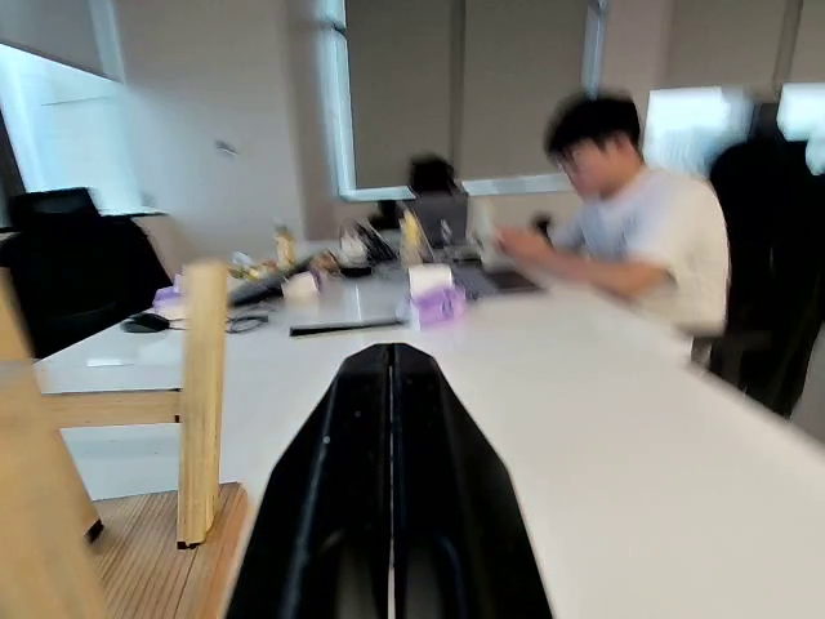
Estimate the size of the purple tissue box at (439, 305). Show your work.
Real size ≈ 11.4 cm
Edge pixels: (412, 312), (465, 300)
Size in pixels = √((465 - 412)² + (312 - 300)²) = 54 px
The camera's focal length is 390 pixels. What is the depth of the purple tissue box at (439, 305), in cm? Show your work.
Depth = focal length · real size / size in pixels = 390 · 11.4 / 54 = 82.3 cm
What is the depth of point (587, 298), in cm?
90.0
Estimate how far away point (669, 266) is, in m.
0.939
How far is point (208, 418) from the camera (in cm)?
28.2
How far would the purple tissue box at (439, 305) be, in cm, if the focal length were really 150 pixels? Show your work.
Depth = focal length · real size / size in pixels = 150 · 11.4 / 54 = 31.7 cm
